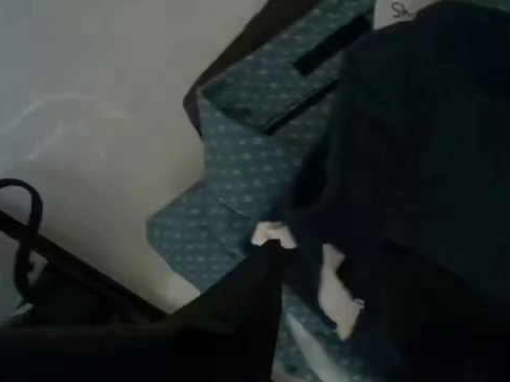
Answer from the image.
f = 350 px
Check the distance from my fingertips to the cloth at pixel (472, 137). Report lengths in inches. approximately 4.8 inches
